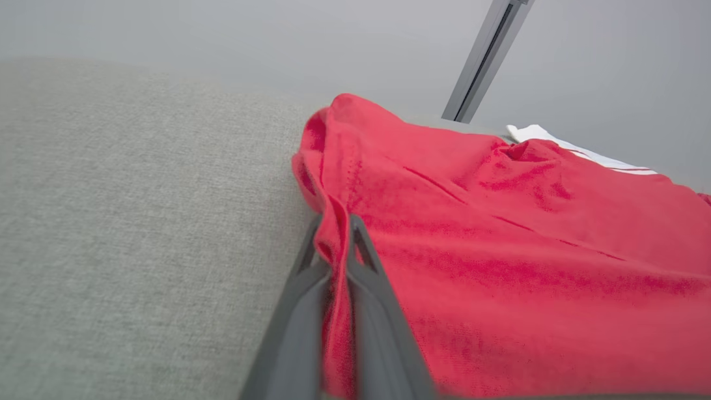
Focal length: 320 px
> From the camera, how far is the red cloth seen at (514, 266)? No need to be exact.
17 centimeters.
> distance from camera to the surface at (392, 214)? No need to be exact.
18 centimeters.
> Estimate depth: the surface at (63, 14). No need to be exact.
54 centimeters.
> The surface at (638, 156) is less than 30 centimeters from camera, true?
No.
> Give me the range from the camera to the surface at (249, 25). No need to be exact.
56 centimeters.
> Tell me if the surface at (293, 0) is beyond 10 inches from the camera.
Yes.
